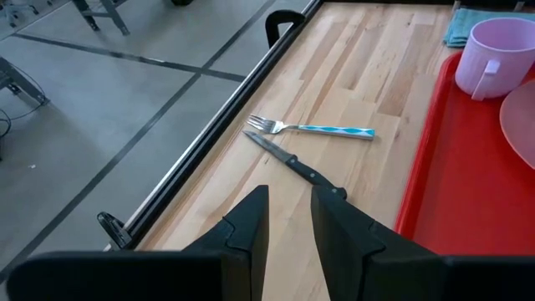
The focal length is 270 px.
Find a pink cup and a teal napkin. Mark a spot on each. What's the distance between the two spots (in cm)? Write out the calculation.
Pink cup: pixel (498, 53), depth ~ 35.7 cm
Teal napkin: pixel (466, 17), depth ~ 55.5 cm
Difference in the image plane ~ 18.2 cm
Depth difference = 55.5 - 35.7 = 19.8 cm
Total distance = sqrt(difference in the image plane**2 + depth difference**2) = sqrt(18.2**2 + 19.8**2) = 26.9 cm
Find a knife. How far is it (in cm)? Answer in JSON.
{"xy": [305, 171], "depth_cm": 39.4}
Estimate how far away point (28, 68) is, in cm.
294.5
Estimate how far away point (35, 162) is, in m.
1.94
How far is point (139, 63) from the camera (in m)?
2.54
